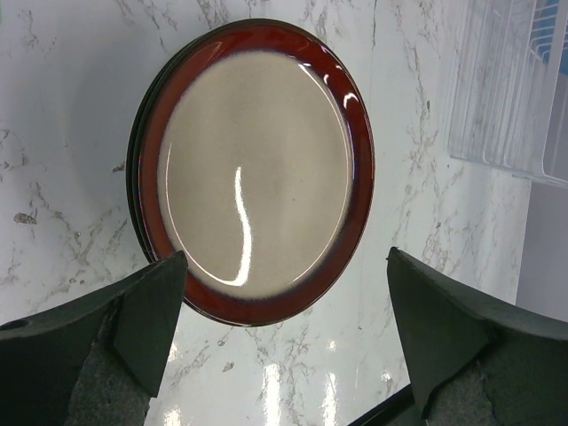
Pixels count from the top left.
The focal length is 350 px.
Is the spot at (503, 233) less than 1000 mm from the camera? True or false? True
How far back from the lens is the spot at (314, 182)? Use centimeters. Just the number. 28.3
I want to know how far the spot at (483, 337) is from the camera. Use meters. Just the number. 0.073
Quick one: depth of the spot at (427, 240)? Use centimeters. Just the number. 46.7
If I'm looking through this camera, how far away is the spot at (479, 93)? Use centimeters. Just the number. 50.2
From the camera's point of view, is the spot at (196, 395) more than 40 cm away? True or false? False
